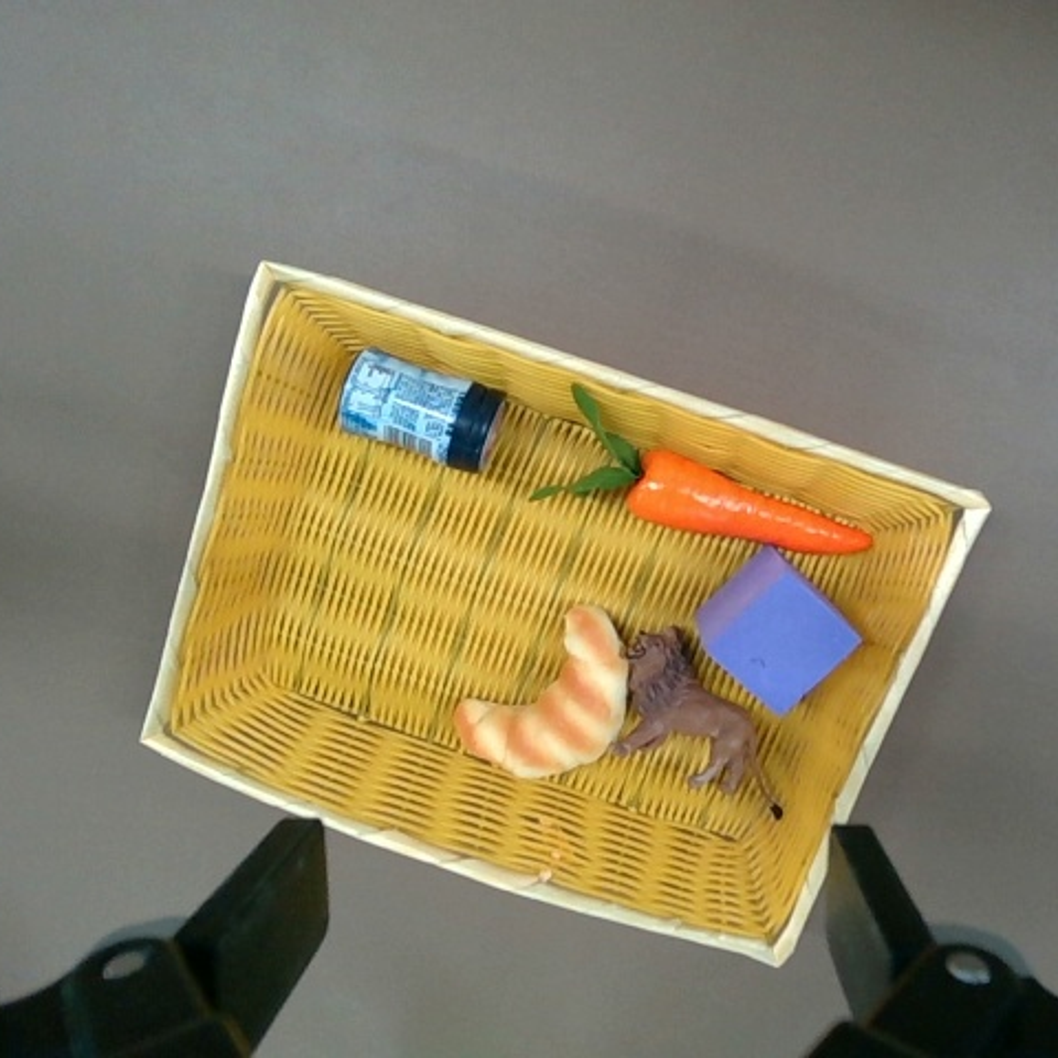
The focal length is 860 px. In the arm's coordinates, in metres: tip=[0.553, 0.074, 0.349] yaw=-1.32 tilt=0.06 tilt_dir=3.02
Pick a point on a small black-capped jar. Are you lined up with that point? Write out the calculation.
Small black-capped jar: at (424, 411)
Going straight down, the gripper lands at: (631, 531)
Offset right in the picture ≈ -0.106 m
Offset up in the picture ≈ 0.074 m
Picture right, in the arm's axes = (cos(yaw), sin(yaw)) = (cos(-1.32), sin(-1.32)) = (0.248, -0.969)
Picture up, in the arm's axes = (-sin(yaw), cos(yaw)) = (0.969, 0.248)
Move = offset right × picture right + offset up × picture up = -0.106 × (0.248, -0.969) + 0.074 × (0.969, 0.248) = (0.045, 0.121) m
Goal = tip + move = (0.553, 0.074) + (0.045, 0.121) = (0.598, 0.195) m
Distance to move = √(0.045² + 0.121²) = 0.129 m
Lined up (within 0.02 m)? 0.129 ≥ 0.02, so no
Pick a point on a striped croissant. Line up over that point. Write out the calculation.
Striped croissant: at (536, 706)
Going straight down, the gripper lands at: (631, 531)
Offset right in the picture ≈ -0.058 m
Offset up in the picture ≈ -0.101 m
Picture right, in the arm's axes = (cos(yaw), sin(yaw)) = (cos(-1.32), sin(-1.32)) = (0.248, -0.969)
Picture up, in the arm's axes = (-sin(yaw), cos(yaw)) = (0.969, 0.248)
Move = offset right × picture right + offset up × picture up = -0.058 × (0.248, -0.969) + (-0.101) × (0.969, 0.248) = (-0.112, 0.031) m
Goal = tip + move = (0.553, 0.074) + (-0.112, 0.031) = (0.441, 0.105) m
Distance to move = √((-0.112)² + 0.031²) = 0.116 m
Lined up before the move (within 0.02 m)? 0.116 ≥ 0.02, so no
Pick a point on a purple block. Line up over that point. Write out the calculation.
Purple block: at (776, 629)
Going straight down, the gripper lands at: (631, 531)
Offset right in the picture ≈ 0.077 m
Offset up in the picture ≈ -0.042 m
Picture right, in the arm's axes = (cos(yaw), sin(yaw)) = (cos(-1.32), sin(-1.32)) = (0.248, -0.969)
Picture up, in the arm's axes = (-sin(yaw), cos(yaw)) = (0.969, 0.248)
Move = offset right × picture right + offset up × picture up = 0.077 × (0.248, -0.969) + (-0.042) × (0.969, 0.248) = (-0.022, -0.085) m
Goal = tip + move = (0.553, 0.074) + (-0.022, -0.085) = (0.531, -0.011) m
Distance to move = √((-0.022)² + (-0.085)²) = 0.088 m
Lined up before the move (within 0.02 m)? 0.088 ≥ 0.02, so no
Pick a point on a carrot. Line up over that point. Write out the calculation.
Carrot: at (737, 501)
Going straight down, the gripper lands at: (631, 531)
Offset right in the picture ≈ 0.058 m
Offset up in the picture ≈ 0.021 m
Picture right, in the arm's axes = (cos(yaw), sin(yaw)) = (cos(-1.32), sin(-1.32)) = (0.248, -0.969)
Picture up, in the arm's axes = (-sin(yaw), cos(yaw)) = (0.969, 0.248)
Move = offset right × picture right + offset up × picture up = 0.058 × (0.248, -0.969) + 0.021 × (0.969, 0.248) = (0.035, -0.051) m
Goal = tip + move = (0.553, 0.074) + (0.035, -0.051) = (0.588, 0.023) m
Distance to move = √(0.035² + (-0.051)²) = 0.062 m
Lined up before the move (within 0.02 m)? 0.062 ≥ 0.02, so no
